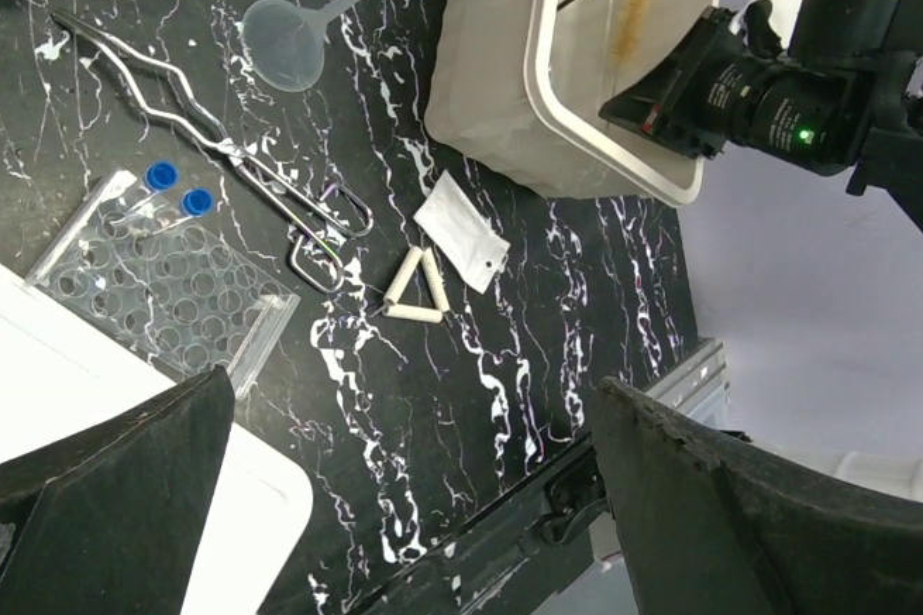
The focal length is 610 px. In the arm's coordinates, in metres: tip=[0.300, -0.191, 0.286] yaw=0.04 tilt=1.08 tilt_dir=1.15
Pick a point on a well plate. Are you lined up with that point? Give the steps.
Well plate: at (168, 282)
Spot straight below the gripper: (119, 342)
Offset right in the picture ≈ 0.028 m
Offset up in the picture ≈ 0.036 m
Picture right, in the arm's axes = (cos(yaw), sin(yaw)) = (cos(0.04), sin(0.04)) = (0.999, 0.040)
Picture up, in the arm's axes = (-sin(yaw), cos(yaw)) = (-0.040, 0.999)
Move = offset right × picture right + offset up × picture up = 0.028 × (0.999, 0.040) + 0.036 × (-0.040, 0.999) = (0.027, 0.037) m
Goal = tip + move = (0.300, -0.191) + (0.027, 0.037) = (0.327, -0.154) m
Length of the move = √(0.027² + 0.037²) = 0.046 m
Lined up (within 0.02 m)? 0.046 ≥ 0.02, so no
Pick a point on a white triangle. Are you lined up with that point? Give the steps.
White triangle: at (419, 289)
Spot straight below the gripper: (119, 342)
Offset right in the picture ≈ 0.229 m
Offset up in the picture ≈ 0.039 m
Picture right, in the arm's axes = (cos(yaw), sin(yaw)) = (cos(0.04), sin(0.04)) = (0.999, 0.040)
Picture up, in the arm's axes = (-sin(yaw), cos(yaw)) = (-0.040, 0.999)
Move = offset right × picture right + offset up × picture up = 0.229 × (0.999, 0.040) + 0.039 × (-0.040, 0.999) = (0.227, 0.048) m
Goal = tip + move = (0.300, -0.191) + (0.227, 0.048) = (0.527, -0.143) m
Length of the move = √(0.227² + 0.048²) = 0.232 m
Lined up (within 0.02 m)? 0.232 ≥ 0.02, so no
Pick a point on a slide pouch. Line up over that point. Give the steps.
Slide pouch: at (462, 233)
Spot straight below the gripper: (119, 342)
Offset right in the picture ≈ 0.273 m
Offset up in the picture ≈ 0.089 m
Picture right, in the arm's axes = (cos(yaw), sin(yaw)) = (cos(0.04), sin(0.04)) = (0.999, 0.040)
Picture up, in the arm's axes = (-sin(yaw), cos(yaw)) = (-0.040, 0.999)
Move = offset right × picture right + offset up × picture up = 0.273 × (0.999, 0.040) + 0.089 × (-0.040, 0.999) = (0.269, 0.100) m
Goal = tip + move = (0.300, -0.191) + (0.269, 0.100) = (0.569, -0.091) m
Length of the move = √(0.269² + 0.100²) = 0.287 m
Lined up before moving (within 0.02 m)? 0.287 ≥ 0.02, so no
